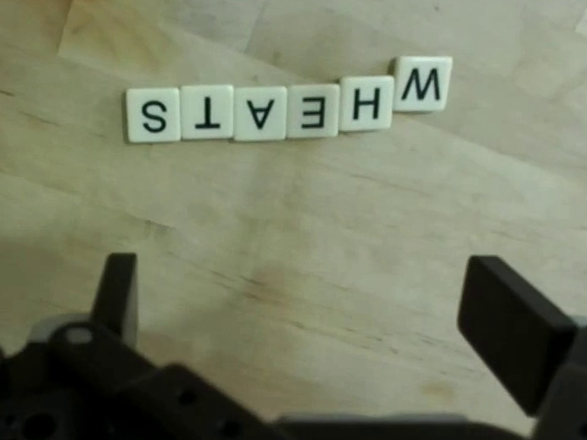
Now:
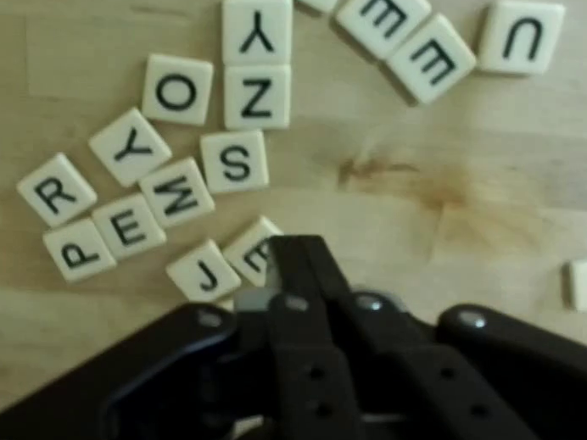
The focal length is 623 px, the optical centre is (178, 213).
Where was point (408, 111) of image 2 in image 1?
out of view
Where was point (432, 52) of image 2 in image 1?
out of view
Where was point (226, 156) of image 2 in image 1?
out of view
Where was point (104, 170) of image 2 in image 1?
out of view
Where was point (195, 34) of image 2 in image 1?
out of view
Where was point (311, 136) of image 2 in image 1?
out of view
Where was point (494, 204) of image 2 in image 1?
[120, 5]
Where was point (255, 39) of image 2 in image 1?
out of view
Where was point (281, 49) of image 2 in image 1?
out of view
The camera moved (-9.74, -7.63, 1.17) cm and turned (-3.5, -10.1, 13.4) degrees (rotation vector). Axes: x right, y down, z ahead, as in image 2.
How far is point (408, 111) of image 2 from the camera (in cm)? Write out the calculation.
Same point in image 1: out of view, so can't triangulate
Estimated depth ≈ 17.9 cm
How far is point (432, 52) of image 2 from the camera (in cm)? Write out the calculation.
Same point in image 1: out of view, so can't triangulate
Estimated depth ≈ 16.9 cm
